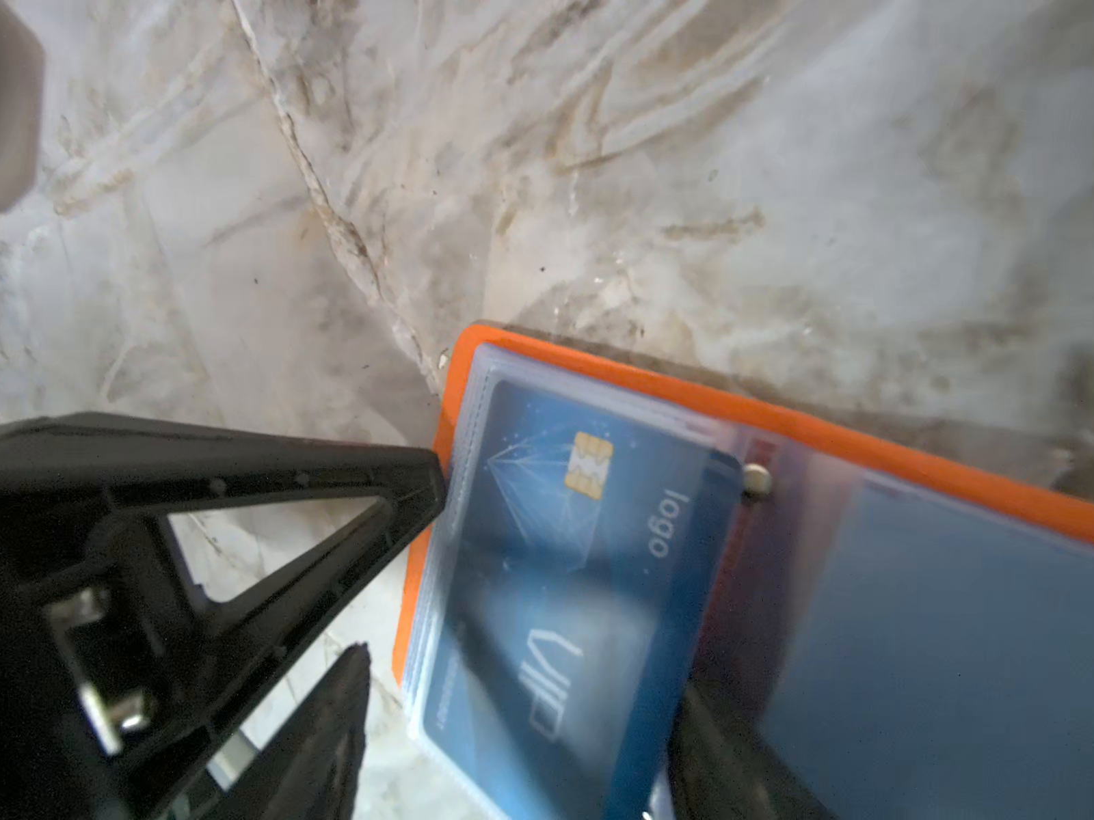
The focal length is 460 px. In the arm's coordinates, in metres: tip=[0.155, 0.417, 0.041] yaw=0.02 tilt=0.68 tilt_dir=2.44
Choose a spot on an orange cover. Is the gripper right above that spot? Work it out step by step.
Orange cover: at (990, 485)
Spot straight below the gripper: (520, 658)
Offset right in the image ~ 0.076 m
Offset up in the image ~ 0.039 m
Image right, in the arm's axes = (cos(yaw), sin(yaw)) = (cos(0.02), sin(0.02)) = (1.000, 0.020)
Image up, in the arm's axes = (-sin(yaw), cos(yaw)) = (-0.020, 1.000)
Move = offset right * image right + offset up * image up = 0.076 * (1.000, 0.020) + 0.039 * (-0.020, 1.000) = (0.075, 0.041) m
New position = tip + move = (0.155, 0.417) + (0.075, 0.041) = (0.230, 0.458) m
Length of the move = sqrt(0.075**2 + 0.041**2) = 0.085 m
Lined up (within 0.02 m)? 0.085 >= 0.02, so no
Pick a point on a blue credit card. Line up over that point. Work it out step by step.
Blue credit card: at (602, 502)
Spot straight below the gripper: (520, 658)
Offset right in the image ~ 0.018 m
Offset up in the image ~ 0.034 m
Image right, in the arm's axes = (cos(yaw), sin(yaw)) = (cos(0.02), sin(0.02)) = (1.000, 0.020)
Image up, in the arm's axes = (-sin(yaw), cos(yaw)) = (-0.020, 1.000)
Move = offset right * image right + offset up * image up = 0.018 * (1.000, 0.020) + 0.034 * (-0.020, 1.000) = (0.017, 0.034) m
New position = tip + move = (0.155, 0.417) + (0.017, 0.034) = (0.172, 0.451) m
Length of the move = sqrt(0.017**2 + 0.034**2) = 0.038 m
Already lined up (within 0.02 m)? 0.038 >= 0.02, so no
